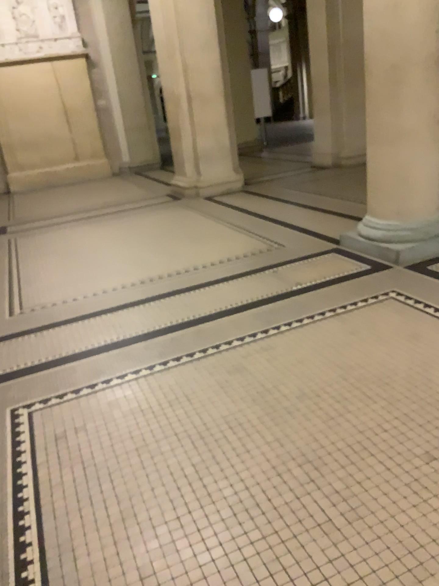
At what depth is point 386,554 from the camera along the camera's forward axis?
1.46 metres

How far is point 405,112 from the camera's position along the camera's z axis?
3471 millimetres

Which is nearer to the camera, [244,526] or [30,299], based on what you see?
[244,526]

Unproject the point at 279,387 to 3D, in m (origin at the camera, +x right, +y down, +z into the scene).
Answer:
(0.29, 0.48, 2.36)

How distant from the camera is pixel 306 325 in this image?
294 centimetres

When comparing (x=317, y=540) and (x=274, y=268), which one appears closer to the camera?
(x=317, y=540)

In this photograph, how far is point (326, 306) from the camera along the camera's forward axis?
3137 millimetres

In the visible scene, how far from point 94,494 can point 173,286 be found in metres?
2.21

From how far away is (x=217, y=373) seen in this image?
257 centimetres

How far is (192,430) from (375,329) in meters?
1.24

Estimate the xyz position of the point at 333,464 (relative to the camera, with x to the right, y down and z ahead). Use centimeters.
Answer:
(43, 66, 182)

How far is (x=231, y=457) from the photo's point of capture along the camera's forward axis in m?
1.93

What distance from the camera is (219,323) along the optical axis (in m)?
3.15

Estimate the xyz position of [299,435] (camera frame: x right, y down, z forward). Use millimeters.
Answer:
(331, 606, 2008)

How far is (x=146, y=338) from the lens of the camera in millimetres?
3070

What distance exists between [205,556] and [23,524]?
70 cm

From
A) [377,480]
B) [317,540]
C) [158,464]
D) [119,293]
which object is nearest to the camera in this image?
[317,540]

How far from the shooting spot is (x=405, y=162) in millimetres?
3590

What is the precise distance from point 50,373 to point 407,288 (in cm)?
229

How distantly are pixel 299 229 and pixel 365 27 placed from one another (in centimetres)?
195

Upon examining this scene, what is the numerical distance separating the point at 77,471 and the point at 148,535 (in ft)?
1.59

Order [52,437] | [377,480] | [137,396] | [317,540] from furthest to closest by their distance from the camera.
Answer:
[137,396] > [52,437] > [377,480] > [317,540]

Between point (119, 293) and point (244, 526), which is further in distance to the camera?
point (119, 293)
